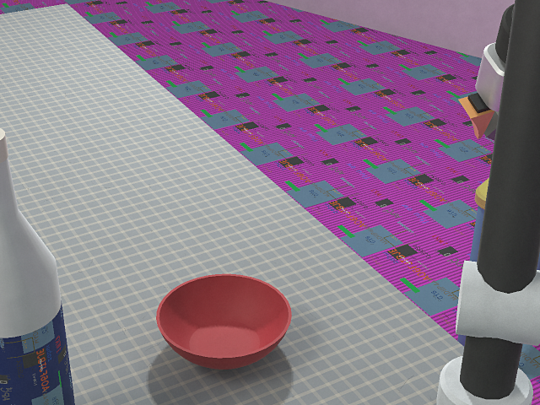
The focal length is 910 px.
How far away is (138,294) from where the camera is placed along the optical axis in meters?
0.98

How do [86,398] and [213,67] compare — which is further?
[213,67]

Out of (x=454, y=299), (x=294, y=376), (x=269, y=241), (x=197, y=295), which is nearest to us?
(x=294, y=376)

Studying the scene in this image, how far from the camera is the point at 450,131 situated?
3037 mm

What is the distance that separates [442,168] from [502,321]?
2108 mm

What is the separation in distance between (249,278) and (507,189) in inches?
12.47

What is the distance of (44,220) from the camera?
1.11 meters

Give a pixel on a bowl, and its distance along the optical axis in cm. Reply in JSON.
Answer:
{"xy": [224, 320], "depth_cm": 93.8}

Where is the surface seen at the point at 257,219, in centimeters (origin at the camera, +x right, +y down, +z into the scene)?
(-1.5, 2.1, 111.4)

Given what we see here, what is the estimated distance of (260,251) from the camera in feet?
3.46

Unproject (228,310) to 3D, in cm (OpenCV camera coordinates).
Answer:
(-4.3, 11.2, 94.2)

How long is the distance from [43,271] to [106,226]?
414 mm

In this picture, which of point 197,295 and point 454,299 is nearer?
point 197,295

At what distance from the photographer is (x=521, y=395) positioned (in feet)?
2.64

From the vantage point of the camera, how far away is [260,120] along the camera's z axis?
309.0 cm

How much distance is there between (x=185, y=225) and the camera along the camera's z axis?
110.1 cm

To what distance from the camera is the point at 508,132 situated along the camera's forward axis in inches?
27.79

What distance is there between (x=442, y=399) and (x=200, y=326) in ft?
0.84
